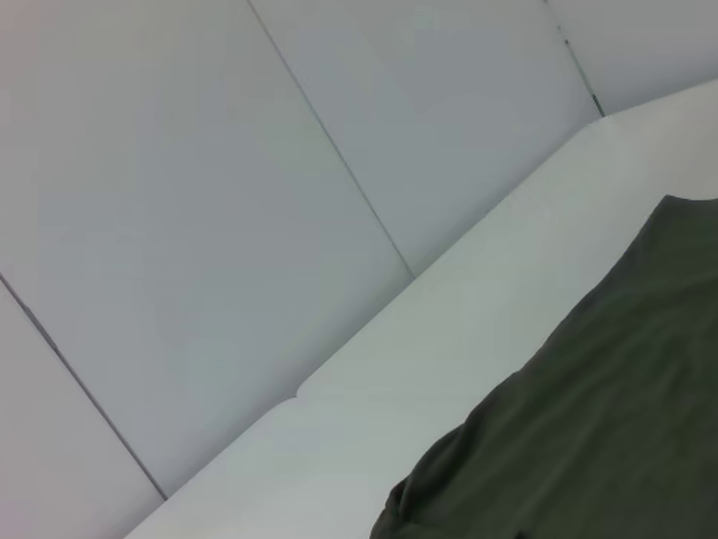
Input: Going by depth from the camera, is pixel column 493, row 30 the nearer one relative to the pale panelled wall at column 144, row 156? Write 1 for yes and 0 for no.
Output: 0
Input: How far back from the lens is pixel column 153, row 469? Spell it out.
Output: eighty-seven centimetres
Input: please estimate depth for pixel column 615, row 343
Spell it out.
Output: sixty-one centimetres
